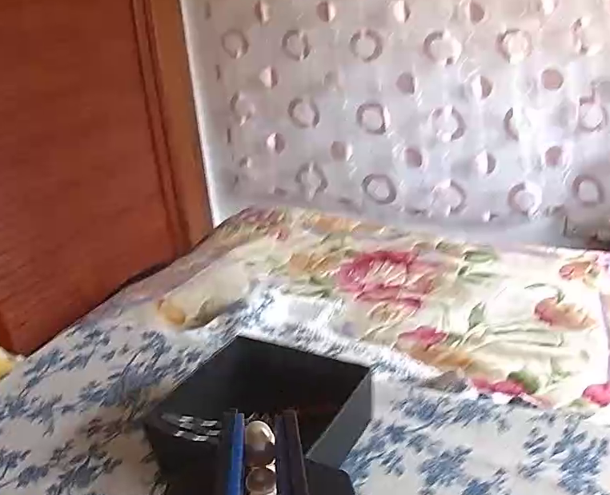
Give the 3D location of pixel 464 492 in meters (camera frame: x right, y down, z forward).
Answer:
(0.117, 0.169, 0.305)

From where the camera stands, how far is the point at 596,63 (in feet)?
5.33

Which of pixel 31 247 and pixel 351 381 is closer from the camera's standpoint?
pixel 351 381

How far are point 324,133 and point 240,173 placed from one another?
1.645 feet

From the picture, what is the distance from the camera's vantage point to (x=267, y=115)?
2.30m

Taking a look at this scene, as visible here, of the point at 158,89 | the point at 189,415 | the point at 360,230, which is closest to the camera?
the point at 189,415

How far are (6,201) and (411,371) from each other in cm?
92.1

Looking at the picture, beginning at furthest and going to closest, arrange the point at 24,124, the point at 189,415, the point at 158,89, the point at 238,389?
the point at 158,89
the point at 24,124
the point at 238,389
the point at 189,415

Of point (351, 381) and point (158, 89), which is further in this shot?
point (158, 89)

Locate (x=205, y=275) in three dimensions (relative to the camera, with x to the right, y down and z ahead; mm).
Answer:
(-252, 70, 1234)

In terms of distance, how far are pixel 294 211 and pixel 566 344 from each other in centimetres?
96.7

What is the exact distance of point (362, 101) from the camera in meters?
2.10

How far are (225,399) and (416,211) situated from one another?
1.90 metres

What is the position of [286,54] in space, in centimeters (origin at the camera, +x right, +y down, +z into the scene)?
(-6.8, -88.9, 214.7)

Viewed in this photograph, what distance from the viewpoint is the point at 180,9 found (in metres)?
2.20

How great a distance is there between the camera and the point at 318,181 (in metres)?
2.33

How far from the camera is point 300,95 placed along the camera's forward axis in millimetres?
2197

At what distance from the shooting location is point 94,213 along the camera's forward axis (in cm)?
120.9

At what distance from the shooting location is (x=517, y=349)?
3.006 ft

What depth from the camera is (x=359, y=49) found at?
6.607ft

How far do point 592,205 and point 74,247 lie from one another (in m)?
1.93

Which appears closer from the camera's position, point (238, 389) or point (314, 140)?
point (238, 389)

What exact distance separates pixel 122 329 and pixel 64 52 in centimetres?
86.3
